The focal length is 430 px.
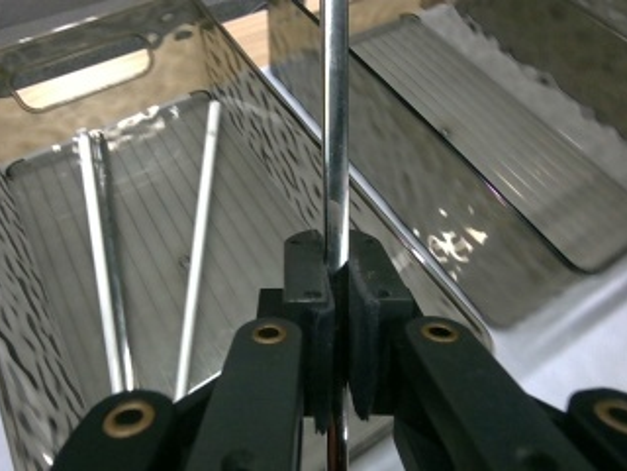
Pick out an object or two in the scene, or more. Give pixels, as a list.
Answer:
- rod [334, 148]

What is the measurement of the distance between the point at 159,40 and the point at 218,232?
129mm

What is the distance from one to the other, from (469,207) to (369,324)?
149 millimetres

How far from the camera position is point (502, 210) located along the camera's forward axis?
189 millimetres

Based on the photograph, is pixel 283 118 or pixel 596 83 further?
pixel 596 83

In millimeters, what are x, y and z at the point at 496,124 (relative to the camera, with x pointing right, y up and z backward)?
(134, 81, -317)

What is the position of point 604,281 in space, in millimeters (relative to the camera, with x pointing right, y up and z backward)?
(172, -27, -258)

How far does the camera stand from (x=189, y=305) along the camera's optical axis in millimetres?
224

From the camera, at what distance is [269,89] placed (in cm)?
21.7

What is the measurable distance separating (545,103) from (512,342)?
0.185 meters

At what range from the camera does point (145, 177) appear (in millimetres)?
272

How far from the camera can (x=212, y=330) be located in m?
0.223

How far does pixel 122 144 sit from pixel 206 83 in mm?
74

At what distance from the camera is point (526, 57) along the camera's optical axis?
0.314m

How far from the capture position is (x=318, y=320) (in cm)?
7.5

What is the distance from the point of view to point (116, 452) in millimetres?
49

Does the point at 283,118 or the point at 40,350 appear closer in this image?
the point at 40,350

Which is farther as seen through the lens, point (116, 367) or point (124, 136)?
point (124, 136)
